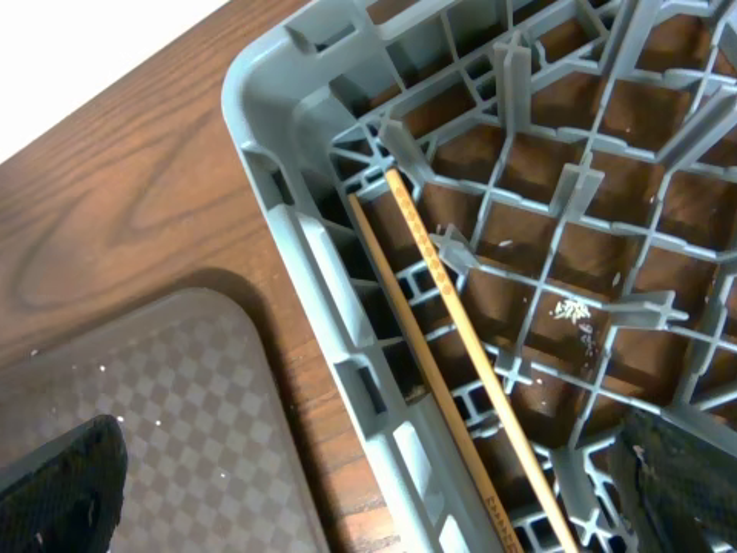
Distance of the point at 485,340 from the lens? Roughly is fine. 0.26 meters
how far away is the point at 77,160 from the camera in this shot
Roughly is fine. 0.36 meters
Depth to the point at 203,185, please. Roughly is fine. 0.33 meters
